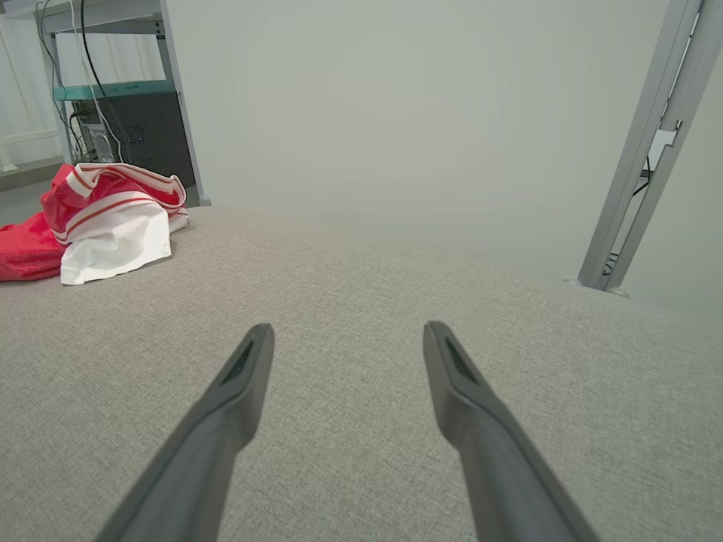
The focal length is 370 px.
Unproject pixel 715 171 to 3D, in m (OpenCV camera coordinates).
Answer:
(0.494, -0.140, 0.537)

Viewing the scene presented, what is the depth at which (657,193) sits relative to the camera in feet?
1.907

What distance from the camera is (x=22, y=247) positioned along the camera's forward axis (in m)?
0.365

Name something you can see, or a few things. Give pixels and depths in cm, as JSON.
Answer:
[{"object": "garment", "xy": [80, 226], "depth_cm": 37.5}]

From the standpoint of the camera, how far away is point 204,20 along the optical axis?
2.844ft

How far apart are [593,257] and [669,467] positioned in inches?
21.08

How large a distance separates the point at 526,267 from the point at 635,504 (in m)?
0.581

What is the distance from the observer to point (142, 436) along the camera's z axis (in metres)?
0.210

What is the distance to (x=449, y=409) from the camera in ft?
0.268

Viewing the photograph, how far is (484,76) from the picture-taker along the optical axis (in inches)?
24.98

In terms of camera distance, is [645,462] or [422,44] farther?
[422,44]

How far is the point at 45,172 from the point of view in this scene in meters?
2.246

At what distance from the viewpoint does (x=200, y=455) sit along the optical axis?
63 mm

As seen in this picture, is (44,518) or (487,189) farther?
(487,189)

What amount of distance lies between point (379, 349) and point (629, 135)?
21.32 inches

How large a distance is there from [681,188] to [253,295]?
62.9 cm

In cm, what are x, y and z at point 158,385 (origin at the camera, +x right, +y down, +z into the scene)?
(-14.0, 7.8, 24.3)

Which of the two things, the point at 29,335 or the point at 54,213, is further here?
the point at 54,213
